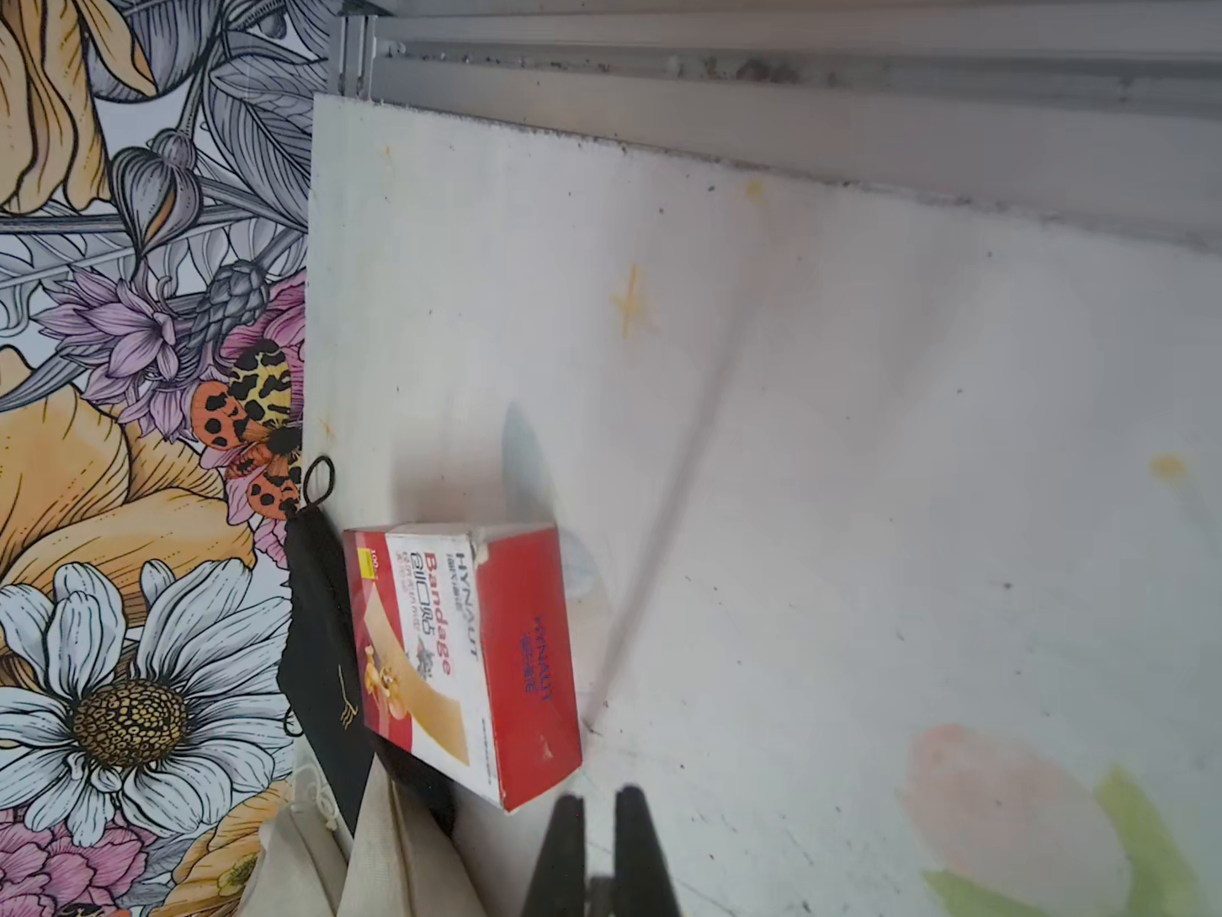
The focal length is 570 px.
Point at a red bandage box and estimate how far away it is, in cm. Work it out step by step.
Position in the image: (459, 603)
Edge pixels: (449, 525), (478, 793)
Apparent span = √((478 - 449)² + (793 - 525)²) = 270 px
Real span ≈ 10.6 cm
Depth = focal length × real span / apparent span = 570 × 10.6 / 270 = 22.4 cm
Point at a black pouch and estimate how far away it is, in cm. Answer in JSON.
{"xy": [318, 676], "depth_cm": 49.4}
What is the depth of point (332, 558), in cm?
43.1
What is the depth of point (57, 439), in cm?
39.0
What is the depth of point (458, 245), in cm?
28.9
